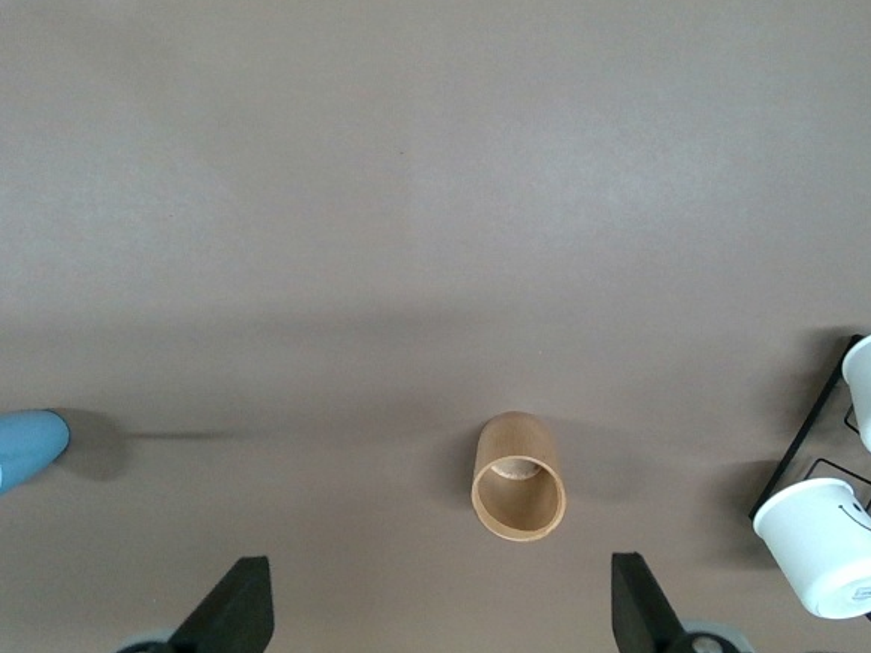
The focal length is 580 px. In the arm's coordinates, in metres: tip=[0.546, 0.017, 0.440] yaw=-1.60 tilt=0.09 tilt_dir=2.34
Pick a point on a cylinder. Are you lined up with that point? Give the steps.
Cylinder: pixel (519, 498)
Spot straight below the gripper: (495, 330)
Error right in the picture ≈ 0.025 m
Error up in the picture ≈ -0.161 m
Picture right, in the arm's axes = (cos(yaw), sin(yaw)) = (cos(-1.60), sin(-1.60)) = (-0.029, -1.000)
Picture up, in the arm's axes = (-sin(yaw), cos(yaw)) = (1.000, -0.029)
Move = error right × picture right + error up × picture up = 0.025 × (-0.029, -1.000) + (-0.161) × (1.000, -0.029) = (-0.162, -0.020) m
New position = tip + move = (0.546, 0.017) + (-0.162, -0.020) = (0.384, -0.003) m
Distance to move = √((-0.162)² + (-0.020)²) = 0.163 m
Lined up (within 0.02 m)? 0.163 ≥ 0.02, so no
